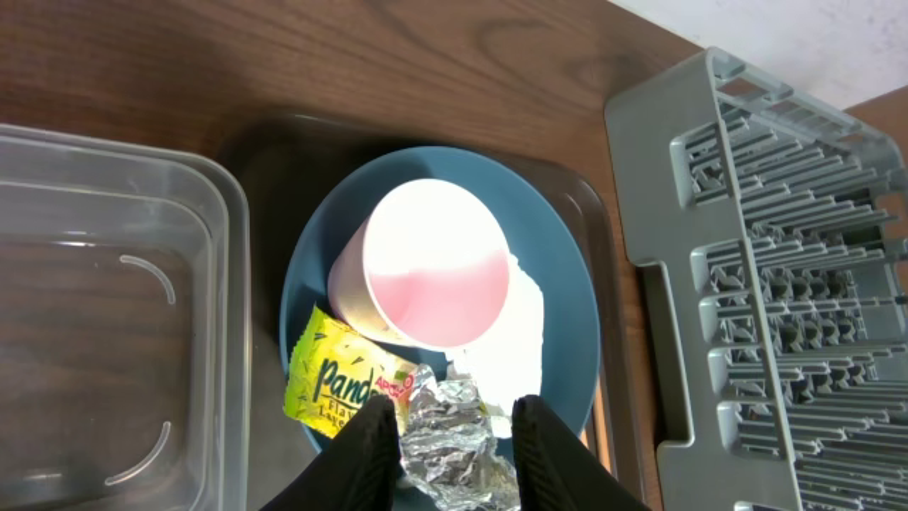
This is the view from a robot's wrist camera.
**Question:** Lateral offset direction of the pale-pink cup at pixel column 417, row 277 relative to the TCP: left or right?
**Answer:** left

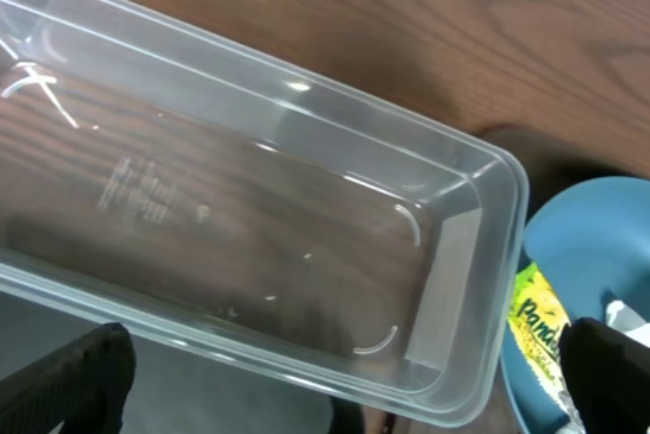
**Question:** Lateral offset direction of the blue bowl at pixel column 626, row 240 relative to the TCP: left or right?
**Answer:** right

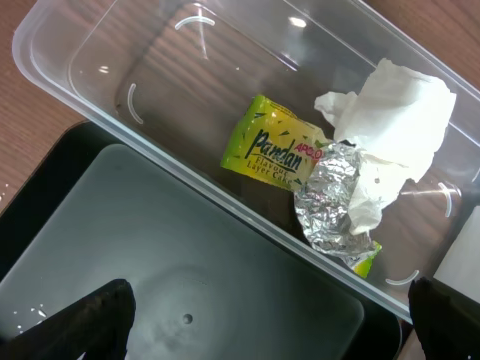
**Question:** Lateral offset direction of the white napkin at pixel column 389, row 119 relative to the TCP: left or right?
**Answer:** right

